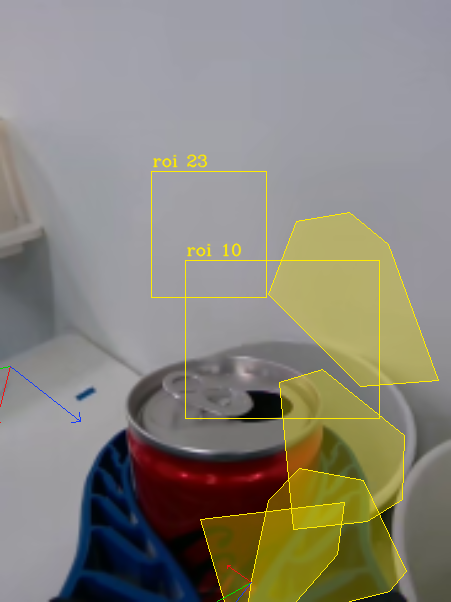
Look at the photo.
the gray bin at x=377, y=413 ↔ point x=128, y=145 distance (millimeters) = 424
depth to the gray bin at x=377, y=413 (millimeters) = 317
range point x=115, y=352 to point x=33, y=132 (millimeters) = 445
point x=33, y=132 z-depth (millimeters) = 652
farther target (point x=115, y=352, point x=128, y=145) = point x=115, y=352
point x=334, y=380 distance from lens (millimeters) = 358
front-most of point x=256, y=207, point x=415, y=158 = point x=415, y=158
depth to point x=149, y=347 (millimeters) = 658
